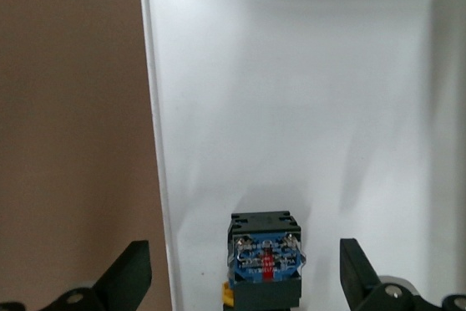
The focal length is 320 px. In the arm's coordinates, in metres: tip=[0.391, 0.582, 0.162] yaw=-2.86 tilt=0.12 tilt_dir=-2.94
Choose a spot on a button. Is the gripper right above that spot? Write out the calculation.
Button: pixel (264, 260)
Where the gripper would land: (244, 245)
Error right in the image ≈ 0.009 m
Error up in the image ≈ -0.003 m
Image right, in the arm's axes = (cos(yaw), sin(yaw)) = (cos(-2.86), sin(-2.86)) = (-0.961, -0.278)
Image up, in the arm's axes = (-sin(yaw), cos(yaw)) = (0.278, -0.961)
Move = error right × image right + error up × image up = 0.009 × (-0.961, -0.278) + (-0.003) × (0.278, -0.961) = (-0.009, 0.000) m
Goal = tip + move = (0.391, 0.582) + (-0.009, 0.000) = (0.382, 0.582) m
Length of the move = √((-0.009)² + 0.000²) = 0.009 m
Lined up (within 0.02 m)? 0.009 < 0.02, so yes
